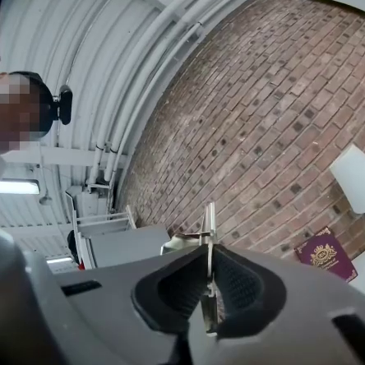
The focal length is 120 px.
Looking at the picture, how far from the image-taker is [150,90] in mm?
1129

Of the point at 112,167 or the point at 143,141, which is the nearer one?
the point at 143,141

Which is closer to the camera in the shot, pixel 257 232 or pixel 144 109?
pixel 257 232

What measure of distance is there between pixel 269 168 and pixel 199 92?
0.715 m

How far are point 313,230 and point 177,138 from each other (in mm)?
979

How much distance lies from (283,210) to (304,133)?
0.334m

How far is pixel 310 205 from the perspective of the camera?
31.1cm

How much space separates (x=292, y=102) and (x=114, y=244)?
44.98 inches

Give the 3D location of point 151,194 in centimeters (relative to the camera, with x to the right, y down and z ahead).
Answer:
(-29.2, 11.1, 118.6)

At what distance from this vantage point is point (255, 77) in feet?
1.525

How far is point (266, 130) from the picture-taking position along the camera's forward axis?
0.448m

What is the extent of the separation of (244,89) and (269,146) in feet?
1.198

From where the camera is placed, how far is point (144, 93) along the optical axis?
1047mm

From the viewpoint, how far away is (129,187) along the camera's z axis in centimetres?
165.6

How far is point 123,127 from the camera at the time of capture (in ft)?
3.995

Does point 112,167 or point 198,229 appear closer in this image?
point 198,229

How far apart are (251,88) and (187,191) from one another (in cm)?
72.2

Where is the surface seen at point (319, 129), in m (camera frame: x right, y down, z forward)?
(0.517, -0.218, 0.278)

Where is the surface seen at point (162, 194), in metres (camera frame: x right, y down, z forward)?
(-0.160, 0.104, 1.038)

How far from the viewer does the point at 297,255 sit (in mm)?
330

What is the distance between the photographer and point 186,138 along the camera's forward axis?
2.773ft

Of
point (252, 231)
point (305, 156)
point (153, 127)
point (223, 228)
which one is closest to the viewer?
point (305, 156)

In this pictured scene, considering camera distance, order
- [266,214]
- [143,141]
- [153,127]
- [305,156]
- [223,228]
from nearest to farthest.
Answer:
[305,156], [266,214], [223,228], [153,127], [143,141]
